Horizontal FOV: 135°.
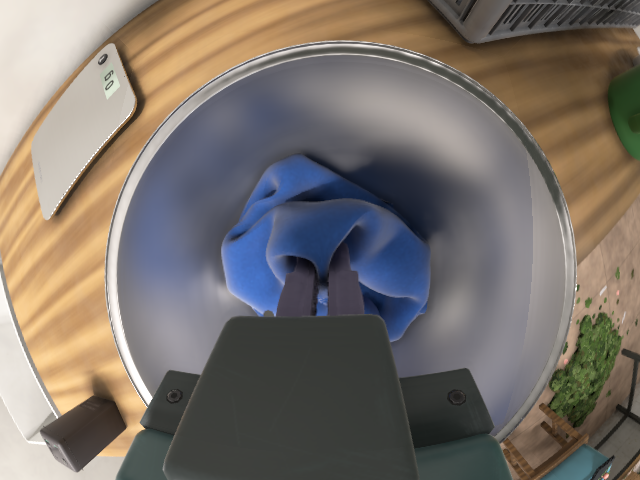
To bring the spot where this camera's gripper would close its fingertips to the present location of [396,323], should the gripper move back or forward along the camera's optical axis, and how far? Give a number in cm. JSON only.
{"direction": "forward", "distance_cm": 2.3}

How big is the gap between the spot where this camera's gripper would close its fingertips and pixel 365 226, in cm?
3.8

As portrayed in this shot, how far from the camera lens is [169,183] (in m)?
0.136

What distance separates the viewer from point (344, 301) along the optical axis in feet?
0.346

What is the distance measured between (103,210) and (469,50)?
458mm

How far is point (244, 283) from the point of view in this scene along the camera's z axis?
17.1cm

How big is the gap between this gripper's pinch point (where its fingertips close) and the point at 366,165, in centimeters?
7.7

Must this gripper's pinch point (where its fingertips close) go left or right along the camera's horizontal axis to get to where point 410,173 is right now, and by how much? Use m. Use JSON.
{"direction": "right", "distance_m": 0.064}

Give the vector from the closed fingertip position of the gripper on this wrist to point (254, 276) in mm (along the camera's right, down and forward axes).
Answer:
(-45, 15, 4)

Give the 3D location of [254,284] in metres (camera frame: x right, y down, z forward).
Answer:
(-0.043, 0.029, 0.172)

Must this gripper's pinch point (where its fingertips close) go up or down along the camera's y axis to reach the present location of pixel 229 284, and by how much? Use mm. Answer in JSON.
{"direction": "down", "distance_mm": 21}

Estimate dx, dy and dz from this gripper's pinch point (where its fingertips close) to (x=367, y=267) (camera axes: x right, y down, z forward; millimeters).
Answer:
(28, 9, 3)

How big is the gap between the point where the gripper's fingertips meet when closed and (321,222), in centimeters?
4.1

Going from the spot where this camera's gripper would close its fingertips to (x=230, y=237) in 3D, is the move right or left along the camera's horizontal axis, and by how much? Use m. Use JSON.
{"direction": "left", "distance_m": 0.062}

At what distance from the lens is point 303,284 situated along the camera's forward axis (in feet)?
0.393

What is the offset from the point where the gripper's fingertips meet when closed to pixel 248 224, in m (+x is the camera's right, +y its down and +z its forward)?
(-0.050, -0.019, 0.007)

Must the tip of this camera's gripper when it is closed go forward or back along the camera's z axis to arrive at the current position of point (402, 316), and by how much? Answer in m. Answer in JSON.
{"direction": "forward", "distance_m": 0.021}

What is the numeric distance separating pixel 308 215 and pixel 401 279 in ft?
0.263

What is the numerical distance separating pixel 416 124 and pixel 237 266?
14.4 centimetres

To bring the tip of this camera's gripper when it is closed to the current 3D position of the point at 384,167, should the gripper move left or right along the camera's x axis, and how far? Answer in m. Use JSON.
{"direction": "right", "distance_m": 0.045}
